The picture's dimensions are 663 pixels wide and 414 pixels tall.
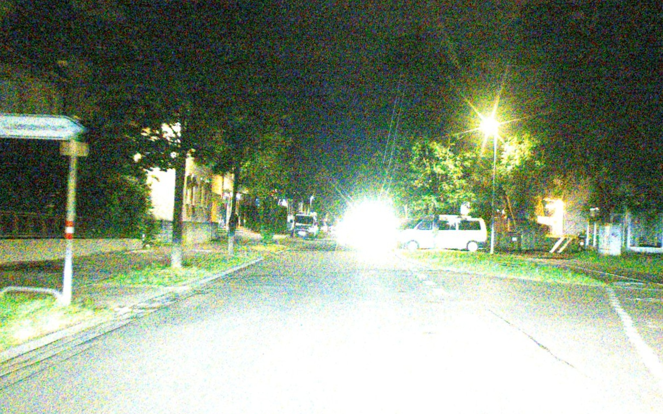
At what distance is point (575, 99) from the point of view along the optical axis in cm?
3664

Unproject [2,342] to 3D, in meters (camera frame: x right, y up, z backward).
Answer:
(-3.66, -1.44, -10.06)

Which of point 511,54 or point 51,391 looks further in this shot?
point 511,54

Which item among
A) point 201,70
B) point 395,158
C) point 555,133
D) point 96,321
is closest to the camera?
point 96,321

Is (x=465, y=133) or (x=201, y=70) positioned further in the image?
(x=465, y=133)

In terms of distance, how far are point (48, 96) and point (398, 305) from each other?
24416 mm

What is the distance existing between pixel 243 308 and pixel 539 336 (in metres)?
5.62

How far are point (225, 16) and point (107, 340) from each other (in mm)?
12564

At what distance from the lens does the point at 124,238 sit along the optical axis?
3340cm

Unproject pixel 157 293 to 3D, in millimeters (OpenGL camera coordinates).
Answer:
(-3497, -1659, -17993)

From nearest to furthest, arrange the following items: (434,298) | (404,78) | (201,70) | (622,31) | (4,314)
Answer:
(4,314) < (434,298) < (201,70) < (622,31) < (404,78)

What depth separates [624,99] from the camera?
111 feet

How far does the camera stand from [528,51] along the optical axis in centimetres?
4208

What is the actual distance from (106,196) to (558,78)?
20.1 m

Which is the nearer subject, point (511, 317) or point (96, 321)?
point (96, 321)

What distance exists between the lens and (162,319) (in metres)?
13.7

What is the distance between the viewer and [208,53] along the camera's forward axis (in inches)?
816

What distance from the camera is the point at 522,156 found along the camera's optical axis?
134 feet

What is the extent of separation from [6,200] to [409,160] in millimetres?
26835

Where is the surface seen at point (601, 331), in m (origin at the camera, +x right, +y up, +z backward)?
(3.91, -1.72, -12.53)

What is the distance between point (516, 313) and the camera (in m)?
15.1

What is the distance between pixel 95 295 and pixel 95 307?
2.26m

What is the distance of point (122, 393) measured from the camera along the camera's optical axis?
784cm
